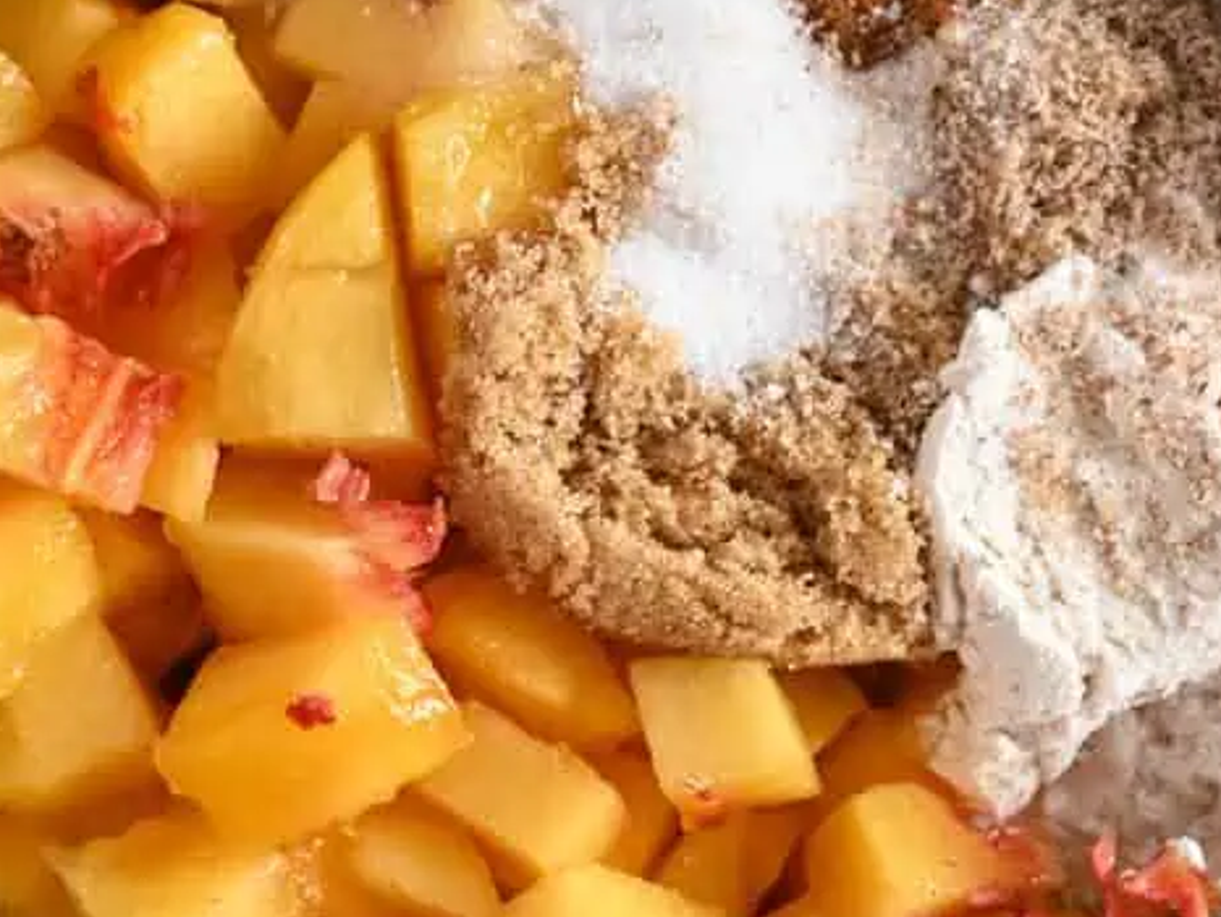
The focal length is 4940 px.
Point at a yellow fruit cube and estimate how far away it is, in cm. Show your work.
Location: (307, 729)
Opposite edges: (163, 771), (441, 685)
Span in pixels = sqrt((441 - 163)^2 + (771 - 685)^2) = 291 px
True span ≈ 2.6 cm
Distance = focal length * true span / span in pixels = 4940 * 2.6 / 291 = 44.1 cm
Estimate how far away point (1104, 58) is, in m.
0.449
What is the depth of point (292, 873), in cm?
44.6
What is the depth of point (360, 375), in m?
0.439
